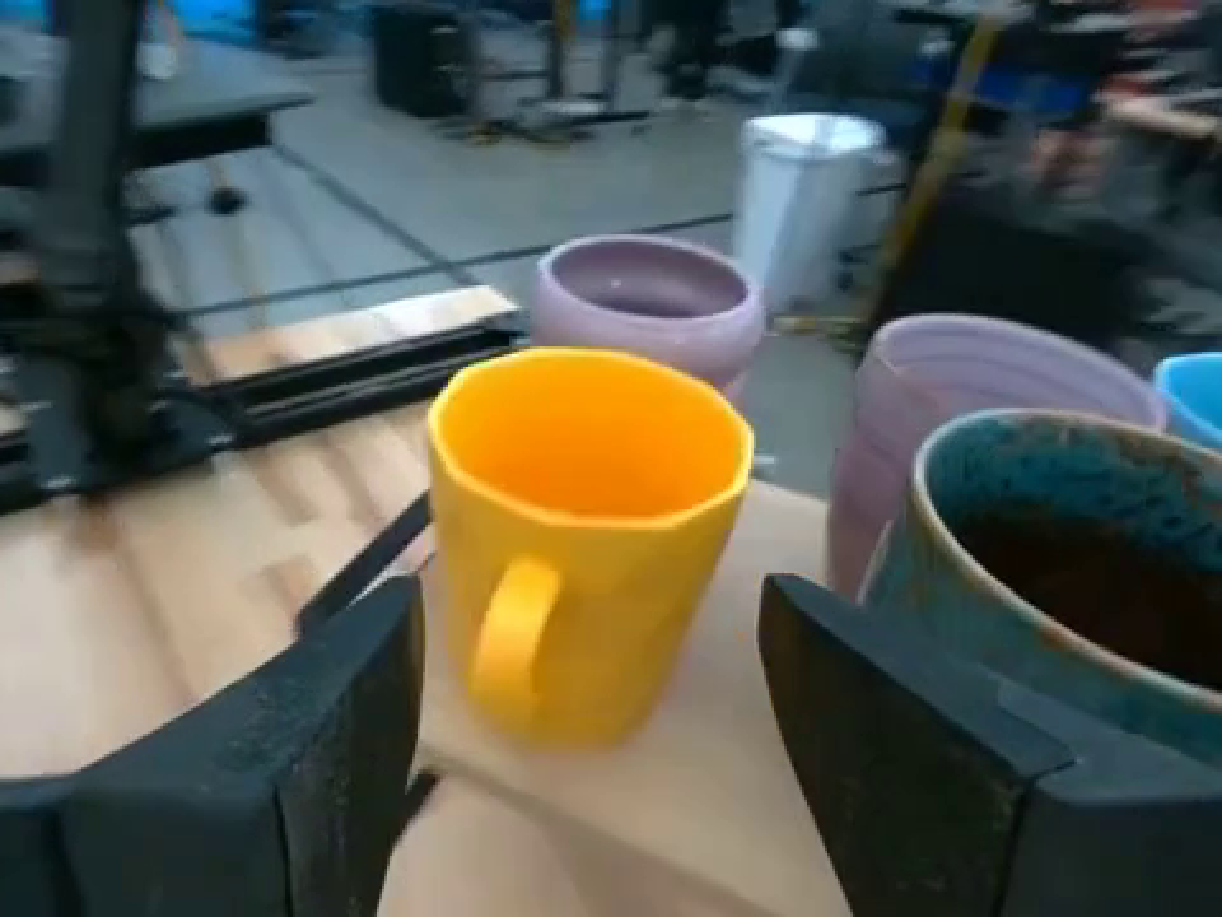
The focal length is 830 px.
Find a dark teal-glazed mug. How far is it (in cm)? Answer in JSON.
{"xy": [1108, 561], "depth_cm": 22.1}
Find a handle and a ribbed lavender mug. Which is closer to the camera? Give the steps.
Handle: at (525, 589), depth ~ 18.9 cm
Ribbed lavender mug: at (640, 294), depth ~ 31.0 cm
Comparison: 18.9 < 31.0
Answer: handle
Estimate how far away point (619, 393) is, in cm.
25.1
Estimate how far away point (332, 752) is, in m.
0.069
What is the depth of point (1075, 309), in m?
2.161
